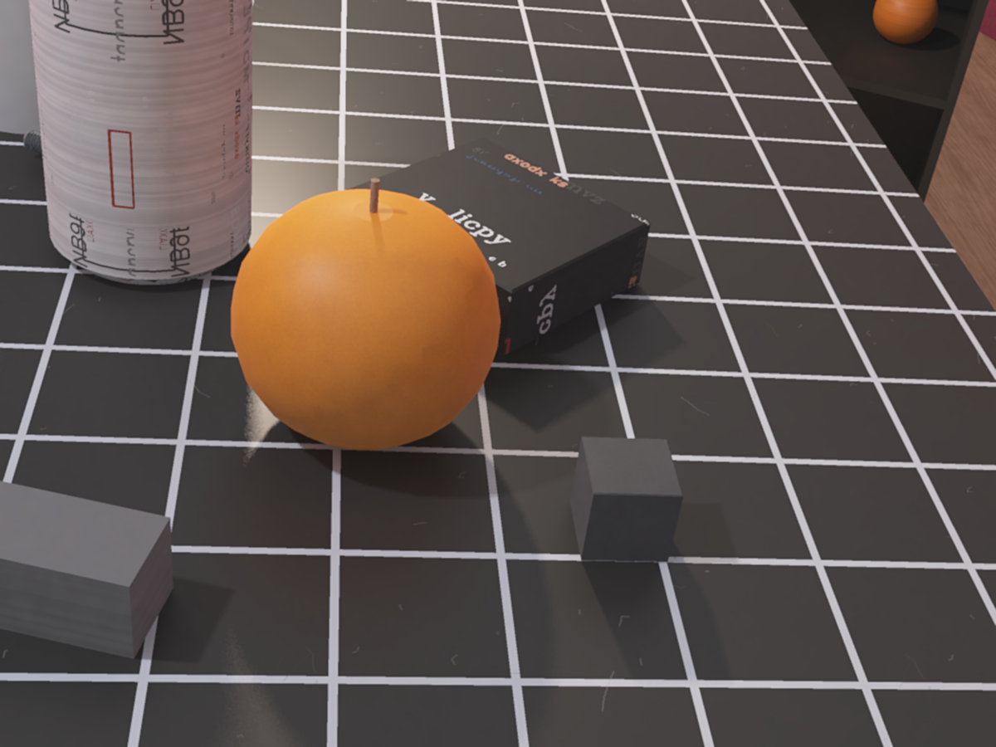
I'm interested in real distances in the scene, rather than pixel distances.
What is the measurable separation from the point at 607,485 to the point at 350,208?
4.34 inches

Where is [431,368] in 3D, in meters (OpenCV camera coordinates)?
(-0.019, -0.001, 0.403)

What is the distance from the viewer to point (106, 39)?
44.4 centimetres

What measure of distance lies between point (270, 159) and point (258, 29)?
0.139 metres

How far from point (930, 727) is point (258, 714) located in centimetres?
17.6

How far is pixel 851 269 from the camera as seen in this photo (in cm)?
56.8

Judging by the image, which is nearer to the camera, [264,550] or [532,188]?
[264,550]

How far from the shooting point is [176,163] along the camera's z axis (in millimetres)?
474

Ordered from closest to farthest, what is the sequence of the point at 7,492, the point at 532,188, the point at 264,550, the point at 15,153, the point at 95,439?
the point at 7,492 → the point at 264,550 → the point at 95,439 → the point at 532,188 → the point at 15,153

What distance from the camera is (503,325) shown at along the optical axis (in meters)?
0.485

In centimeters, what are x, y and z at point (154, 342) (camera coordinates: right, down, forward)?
(-11.6, -1.1, 47.7)

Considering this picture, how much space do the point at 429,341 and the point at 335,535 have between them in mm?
63

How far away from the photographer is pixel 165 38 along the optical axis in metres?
0.447

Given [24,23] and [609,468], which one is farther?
[24,23]

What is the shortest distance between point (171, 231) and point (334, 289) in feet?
0.388

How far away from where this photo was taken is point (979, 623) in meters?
0.407

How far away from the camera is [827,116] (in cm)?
68.9

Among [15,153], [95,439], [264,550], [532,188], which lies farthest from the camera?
[15,153]

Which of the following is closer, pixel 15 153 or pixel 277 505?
pixel 277 505

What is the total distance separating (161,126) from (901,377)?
0.274m

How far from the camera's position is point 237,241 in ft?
1.683

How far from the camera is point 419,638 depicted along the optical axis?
14.93 inches

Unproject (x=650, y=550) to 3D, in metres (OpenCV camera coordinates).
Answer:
(0.045, 0.052, 0.411)
